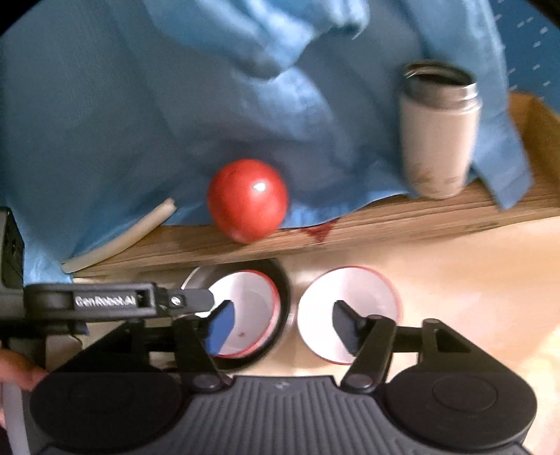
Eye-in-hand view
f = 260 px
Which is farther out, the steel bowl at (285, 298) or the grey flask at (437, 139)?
the steel bowl
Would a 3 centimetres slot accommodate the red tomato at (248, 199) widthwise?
no
